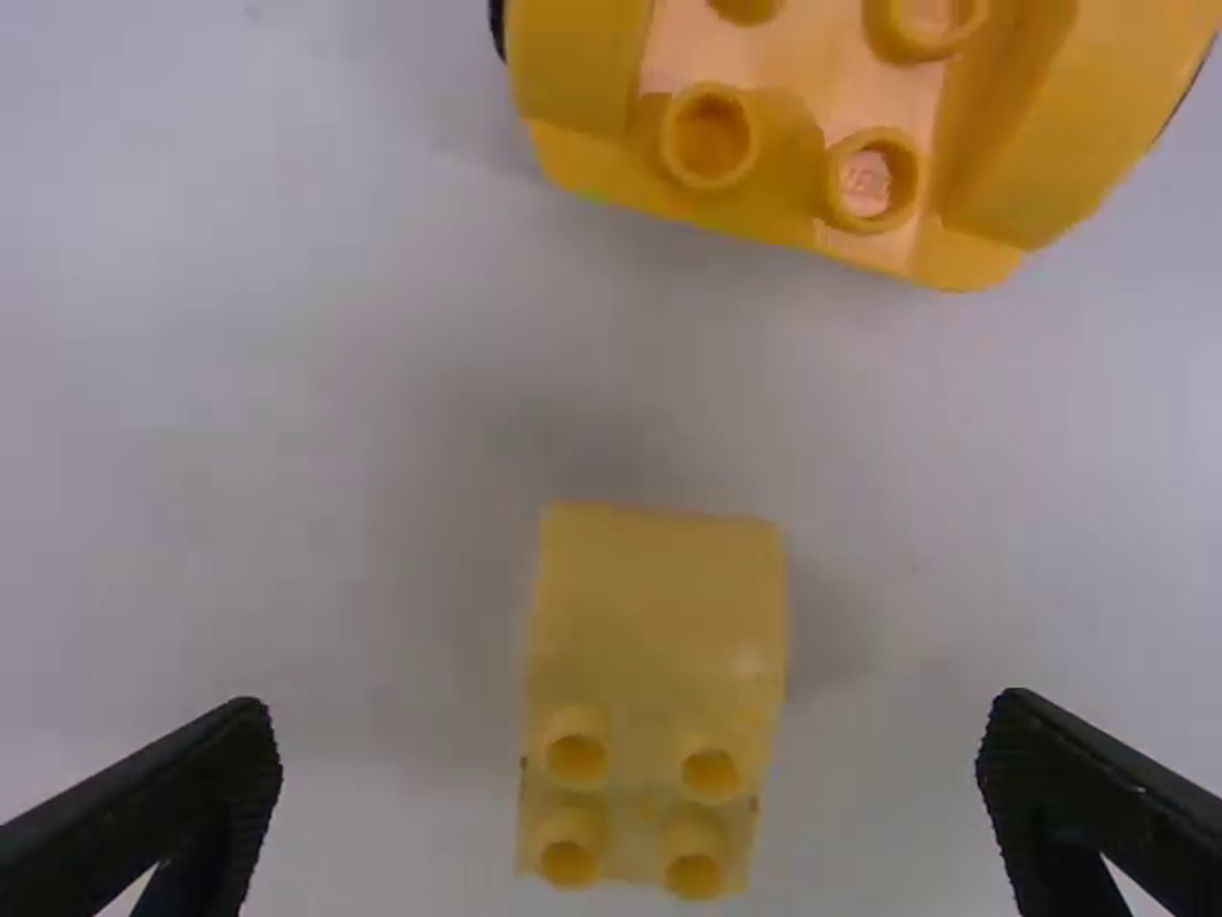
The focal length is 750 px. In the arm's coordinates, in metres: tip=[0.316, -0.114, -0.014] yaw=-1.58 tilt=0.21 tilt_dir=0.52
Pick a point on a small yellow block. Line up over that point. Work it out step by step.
Small yellow block: pixel (653, 690)
Spot straight below the gripper: (631, 736)
Offset right in the image ~ 0.004 m
Offset up in the image ~ 0.011 m
Image right, in the arm's axes = (cos(yaw), sin(yaw)) = (cos(-1.58), sin(-1.58)) = (-0.009, -1.000)
Image up, in the arm's axes = (-sin(yaw), cos(yaw)) = (1.000, -0.009)
Move = offset right * image right + offset up * image up = 0.004 * (-0.009, -1.000) + 0.011 * (1.000, -0.009) = (0.011, -0.004) m
Goal = tip + move = (0.316, -0.114) + (0.011, -0.004) = (0.327, -0.118) m
Length of the move = sqrt(0.011**2 + (-0.004)**2) = 0.012 m
Lined up to begin with (within 0.02 m)? 0.012 < 0.02, so yes
